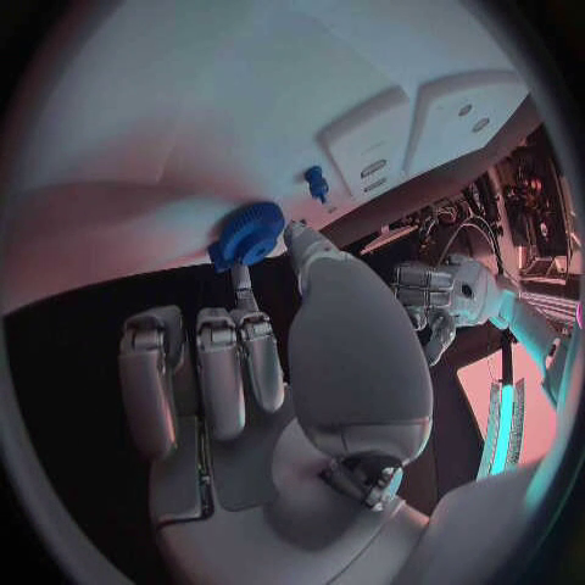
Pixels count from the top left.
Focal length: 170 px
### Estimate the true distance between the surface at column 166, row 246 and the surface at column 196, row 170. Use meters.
roughly 0.069 m

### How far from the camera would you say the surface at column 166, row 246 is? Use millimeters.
roughly 105 mm

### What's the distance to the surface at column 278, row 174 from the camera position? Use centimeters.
roughly 9.5 cm

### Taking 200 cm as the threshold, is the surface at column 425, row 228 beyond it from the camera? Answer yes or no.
no

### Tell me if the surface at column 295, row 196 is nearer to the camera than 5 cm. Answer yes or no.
no

